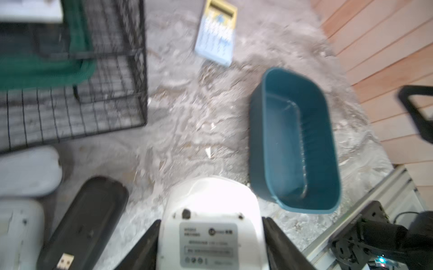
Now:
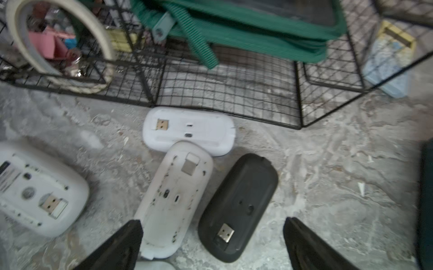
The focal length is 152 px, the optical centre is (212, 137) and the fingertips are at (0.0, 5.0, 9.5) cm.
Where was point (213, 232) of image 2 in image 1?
[50, 266]
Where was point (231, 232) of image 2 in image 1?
[71, 258]
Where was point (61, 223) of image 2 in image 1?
out of view
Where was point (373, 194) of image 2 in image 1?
[218, 153]
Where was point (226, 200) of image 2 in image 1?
[61, 234]
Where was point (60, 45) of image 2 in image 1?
out of view
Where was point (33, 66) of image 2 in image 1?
out of view
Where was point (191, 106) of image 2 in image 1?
[9, 147]
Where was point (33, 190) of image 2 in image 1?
out of view
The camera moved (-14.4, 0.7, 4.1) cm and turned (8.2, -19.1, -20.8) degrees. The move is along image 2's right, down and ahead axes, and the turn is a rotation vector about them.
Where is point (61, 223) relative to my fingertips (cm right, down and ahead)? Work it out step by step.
Match in image 1: out of view, so can't triangulate
Depth by eye ≈ 13.9 cm
Right of the camera ≈ -13.9 cm
Down from the camera ≈ 7.4 cm
From the fingertips = (right, down, depth) - fingertips = (-13.9, 7.4, 13.9) - (0.0, 5.0, 9.5) = (-13.9, 2.4, 4.4) cm
Between the fingers? no
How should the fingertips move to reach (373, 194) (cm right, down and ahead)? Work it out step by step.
Match in image 1: (218, 153)
Lens distortion: small
Without the rotation = (218, 153) rotated by (-8.2, 19.1, 20.8) degrees = (260, 188)
Parallax in x = 260 - 373 = -113 px
Pixels from centre = 260 - 212 = 48 px
Depth = (focal length * move right - pixels from centre * move ahead) / parallax = (152 * (-14.4) - 48 * 4.1) / (-113) = (-2188.8 - 196.8) / (-113) = -2385.6 / (-113) = 21.1 cm
Right of the camera ≈ 22.5 cm
Down from the camera ≈ 7.5 cm
From the fingertips = (right, down, depth) - fingertips = (22.5, 7.5, 21.1) - (0.0, 5.0, 9.5) = (22.5, 2.5, 11.6) cm
Between the fingers? no
